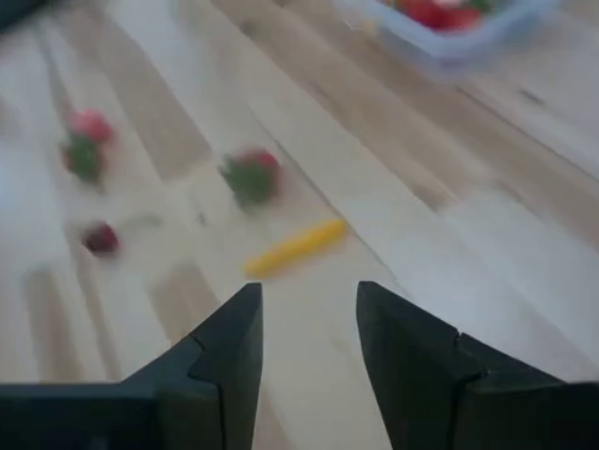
**Question:** What distance is the surface at (521, 329) from the camera at?
**Answer:** Approximately 207 millimeters

**Question:** What's nearer the camera in this picture, the surface at (184, 46) or the surface at (303, 251)?
**Answer:** The surface at (303, 251)

**Question:** Compute the depth of the surface at (19, 174) in camera coordinates.
**Answer:** Approximately 357 millimeters

**Question:** Is the surface at (288, 390) farther from the camera than the surface at (371, 293)? Answer yes or no.
**Answer:** Yes

**Question:** How far would I have to move to get from the surface at (469, 115) to the surface at (371, 293) in a straight line?
**Answer:** Approximately 224 millimeters

